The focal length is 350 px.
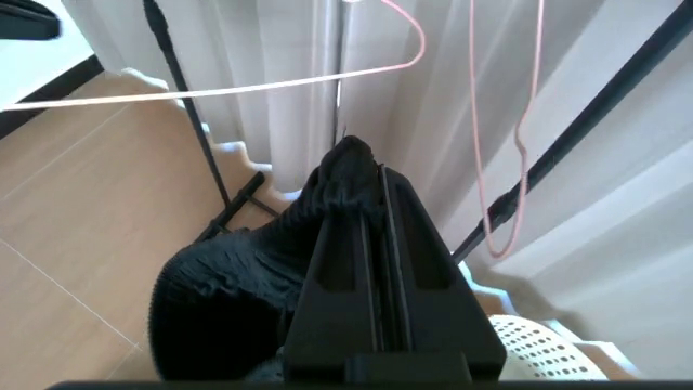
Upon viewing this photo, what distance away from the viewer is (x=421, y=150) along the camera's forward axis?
91.9 centimetres

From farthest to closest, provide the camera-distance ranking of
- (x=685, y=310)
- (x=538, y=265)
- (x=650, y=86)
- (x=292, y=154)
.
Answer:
(x=292, y=154) → (x=538, y=265) → (x=685, y=310) → (x=650, y=86)

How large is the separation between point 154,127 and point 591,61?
5.364 feet

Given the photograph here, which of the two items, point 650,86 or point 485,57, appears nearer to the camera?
point 650,86

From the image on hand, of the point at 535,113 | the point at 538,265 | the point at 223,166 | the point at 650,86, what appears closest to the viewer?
the point at 650,86

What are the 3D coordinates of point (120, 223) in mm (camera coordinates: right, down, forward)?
(-848, 107, 1343)

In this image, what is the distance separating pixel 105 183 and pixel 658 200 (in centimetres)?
174.9

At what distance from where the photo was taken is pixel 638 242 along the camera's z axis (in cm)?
76.1

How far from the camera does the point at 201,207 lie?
1412 mm

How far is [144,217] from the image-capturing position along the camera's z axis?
136.8 centimetres

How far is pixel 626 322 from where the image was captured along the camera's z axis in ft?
3.29

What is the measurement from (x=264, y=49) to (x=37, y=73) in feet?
4.03

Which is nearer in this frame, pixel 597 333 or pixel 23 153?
pixel 597 333

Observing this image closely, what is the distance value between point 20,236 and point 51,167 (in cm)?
31.2

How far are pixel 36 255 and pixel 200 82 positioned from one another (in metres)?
0.85

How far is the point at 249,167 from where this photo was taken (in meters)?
1.53

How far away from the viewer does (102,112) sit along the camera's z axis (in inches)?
63.50

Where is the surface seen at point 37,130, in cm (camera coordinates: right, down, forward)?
(-132.9, -28.5, 152.3)

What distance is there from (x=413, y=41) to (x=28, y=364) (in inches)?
56.56

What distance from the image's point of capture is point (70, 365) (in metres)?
1.09

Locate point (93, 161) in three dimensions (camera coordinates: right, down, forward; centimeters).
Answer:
(-104.4, -14.2, 147.0)

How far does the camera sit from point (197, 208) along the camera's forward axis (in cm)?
140.7

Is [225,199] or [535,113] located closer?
[535,113]
